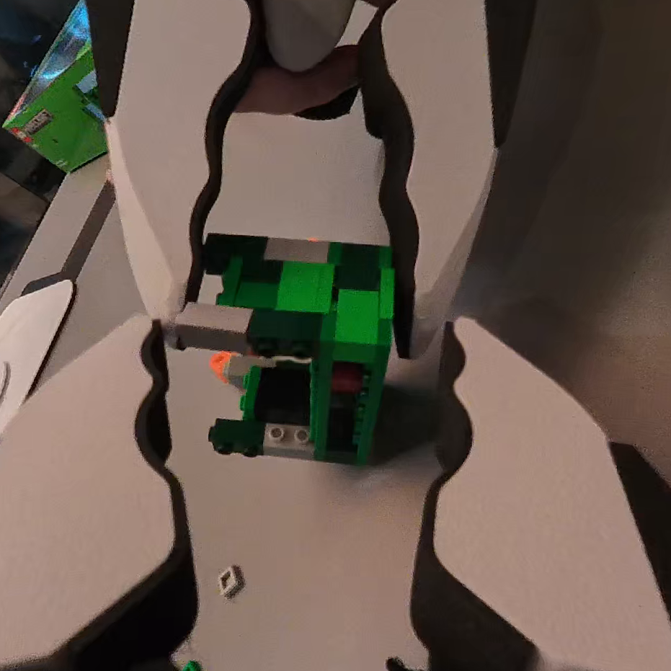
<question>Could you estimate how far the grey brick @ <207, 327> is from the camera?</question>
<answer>132 mm</answer>
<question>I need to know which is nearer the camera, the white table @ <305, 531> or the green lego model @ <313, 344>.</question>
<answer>The green lego model</answer>
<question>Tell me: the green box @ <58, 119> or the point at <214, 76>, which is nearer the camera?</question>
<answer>The point at <214, 76></answer>
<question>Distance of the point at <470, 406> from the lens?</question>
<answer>98 mm</answer>
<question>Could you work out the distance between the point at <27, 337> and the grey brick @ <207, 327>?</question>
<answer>395 mm</answer>
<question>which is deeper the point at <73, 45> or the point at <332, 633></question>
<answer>The point at <73, 45></answer>
